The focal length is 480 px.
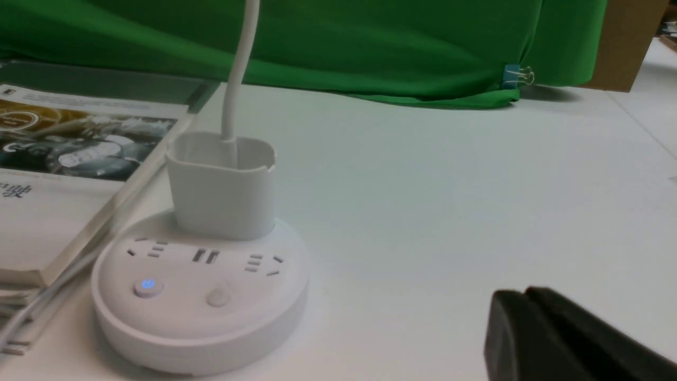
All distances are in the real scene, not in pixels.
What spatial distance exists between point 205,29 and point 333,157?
26.7cm

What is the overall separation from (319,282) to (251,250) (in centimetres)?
5.8

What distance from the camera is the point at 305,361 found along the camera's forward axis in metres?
0.29

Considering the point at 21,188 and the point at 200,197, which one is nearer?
the point at 200,197

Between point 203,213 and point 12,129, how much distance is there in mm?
226

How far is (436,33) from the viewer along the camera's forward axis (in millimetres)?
620

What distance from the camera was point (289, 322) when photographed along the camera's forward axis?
296 mm

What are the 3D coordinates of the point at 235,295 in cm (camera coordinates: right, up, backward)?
(-6.7, -5.7, -28.5)

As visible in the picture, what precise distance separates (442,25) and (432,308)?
1.347 feet

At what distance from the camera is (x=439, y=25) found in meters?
0.61

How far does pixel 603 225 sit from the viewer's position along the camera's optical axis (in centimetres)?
43.7

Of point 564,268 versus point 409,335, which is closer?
point 409,335

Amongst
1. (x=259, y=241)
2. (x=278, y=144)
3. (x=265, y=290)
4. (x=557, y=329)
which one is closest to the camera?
(x=557, y=329)

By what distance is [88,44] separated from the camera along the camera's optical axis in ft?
2.00

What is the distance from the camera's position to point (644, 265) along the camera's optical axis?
0.39m

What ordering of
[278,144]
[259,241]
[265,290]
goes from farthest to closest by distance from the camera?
[278,144]
[259,241]
[265,290]

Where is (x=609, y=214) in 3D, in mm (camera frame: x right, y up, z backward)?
(245, -14, -454)

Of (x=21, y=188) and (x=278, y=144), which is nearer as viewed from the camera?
(x=21, y=188)

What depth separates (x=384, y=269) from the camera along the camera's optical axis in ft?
1.20

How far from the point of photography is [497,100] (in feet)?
2.13

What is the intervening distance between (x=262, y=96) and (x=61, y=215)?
1.134ft

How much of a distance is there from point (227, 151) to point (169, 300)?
104 millimetres

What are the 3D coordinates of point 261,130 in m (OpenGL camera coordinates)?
(-0.099, 0.078, -0.544)
